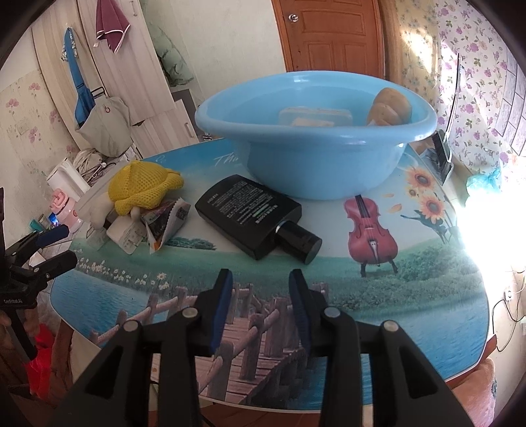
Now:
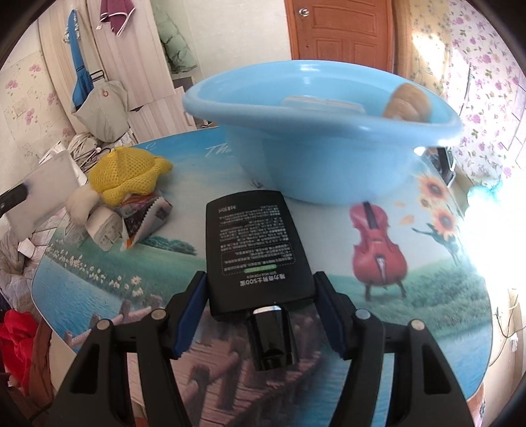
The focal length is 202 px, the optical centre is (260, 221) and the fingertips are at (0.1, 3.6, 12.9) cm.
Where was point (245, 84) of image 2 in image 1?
[246, 99]
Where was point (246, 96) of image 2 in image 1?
[247, 110]
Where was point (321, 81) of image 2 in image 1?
[312, 91]
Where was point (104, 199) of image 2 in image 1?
[116, 210]
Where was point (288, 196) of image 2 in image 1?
[290, 195]
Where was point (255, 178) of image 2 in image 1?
[262, 182]
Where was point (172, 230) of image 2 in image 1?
[191, 230]
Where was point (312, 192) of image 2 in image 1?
[310, 191]
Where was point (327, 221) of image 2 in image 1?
[325, 214]
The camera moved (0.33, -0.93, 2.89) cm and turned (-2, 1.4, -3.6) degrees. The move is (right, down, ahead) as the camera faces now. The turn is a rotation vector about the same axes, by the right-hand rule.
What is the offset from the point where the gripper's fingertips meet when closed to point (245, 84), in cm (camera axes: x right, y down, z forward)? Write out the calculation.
In image 1: (246, 99)
Lens distortion: too large to triangulate
Depth by eye: about 21.1 cm
Right of the camera: about -1.9 cm
Down from the camera: about -17.1 cm
From the fingertips = (right, down, depth) - fingertips = (-1.9, -17.1, 21.1) - (0.1, 3.6, 12.9) = (-2.0, -20.7, 8.2) cm
Between the fingers? no
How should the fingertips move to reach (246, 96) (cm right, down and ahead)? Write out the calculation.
In image 1: (247, 110)
Lens distortion: too large to triangulate
Depth by eye: about 21.4 cm
Right of the camera: about -1.7 cm
Down from the camera: about -15.3 cm
From the fingertips = (right, down, depth) - fingertips = (-1.7, -15.3, 21.4) - (0.1, 3.6, 12.9) = (-1.8, -18.9, 8.5) cm
Between the fingers? no
